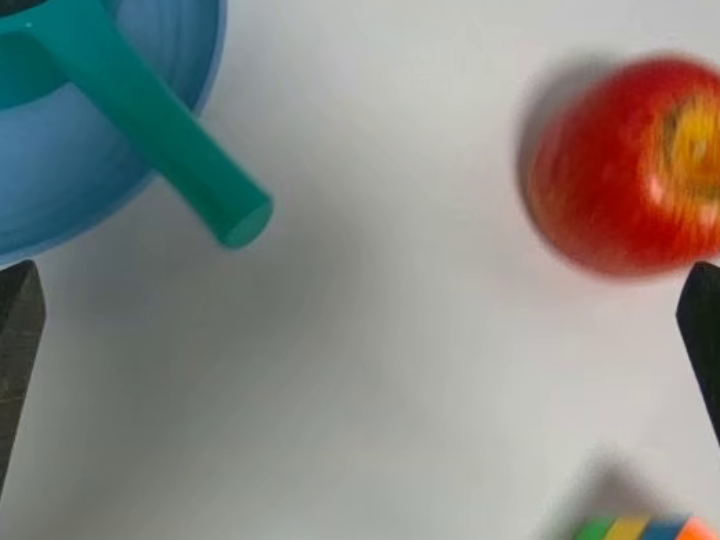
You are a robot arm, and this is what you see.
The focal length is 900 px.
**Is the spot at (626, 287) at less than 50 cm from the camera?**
Yep.

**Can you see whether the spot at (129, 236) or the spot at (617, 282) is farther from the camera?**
The spot at (617, 282) is more distant.

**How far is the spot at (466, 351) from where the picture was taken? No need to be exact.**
Roughly 34 cm.

